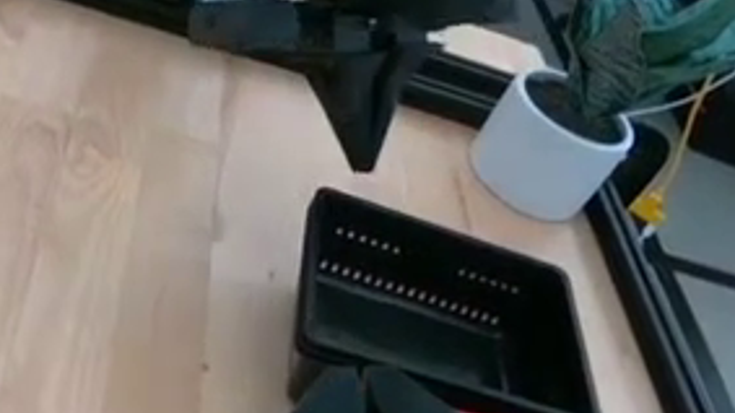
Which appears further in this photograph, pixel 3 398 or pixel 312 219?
pixel 312 219

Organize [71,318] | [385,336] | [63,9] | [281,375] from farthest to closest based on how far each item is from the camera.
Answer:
[63,9], [385,336], [281,375], [71,318]

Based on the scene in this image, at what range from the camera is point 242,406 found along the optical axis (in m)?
0.406

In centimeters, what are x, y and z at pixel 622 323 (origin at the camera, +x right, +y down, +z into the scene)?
(17.0, 8.0, 58.9)

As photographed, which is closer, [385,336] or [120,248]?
[120,248]

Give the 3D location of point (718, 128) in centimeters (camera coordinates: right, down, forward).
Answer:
(115.8, -25.5, 297.5)

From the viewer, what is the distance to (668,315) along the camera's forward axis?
0.586 meters

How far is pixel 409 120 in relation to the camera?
670 mm

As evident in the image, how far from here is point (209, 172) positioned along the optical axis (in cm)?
52.5

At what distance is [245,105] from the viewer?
23.46 inches

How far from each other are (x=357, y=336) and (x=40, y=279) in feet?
0.570

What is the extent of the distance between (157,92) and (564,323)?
0.989ft

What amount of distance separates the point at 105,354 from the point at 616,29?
38.1 centimetres

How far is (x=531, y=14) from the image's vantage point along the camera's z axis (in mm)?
3213

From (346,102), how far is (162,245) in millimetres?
129

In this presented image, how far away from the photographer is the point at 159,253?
17.99 inches

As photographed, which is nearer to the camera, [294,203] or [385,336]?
[385,336]

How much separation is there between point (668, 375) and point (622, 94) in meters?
0.188

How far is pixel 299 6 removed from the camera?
413mm

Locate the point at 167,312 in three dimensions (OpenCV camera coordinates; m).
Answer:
(-0.105, 0.055, 0.428)

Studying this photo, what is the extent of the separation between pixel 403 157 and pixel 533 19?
2.711m

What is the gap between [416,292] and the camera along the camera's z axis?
0.495 m

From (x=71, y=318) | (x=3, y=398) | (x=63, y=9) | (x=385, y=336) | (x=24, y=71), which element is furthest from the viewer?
(x=63, y=9)
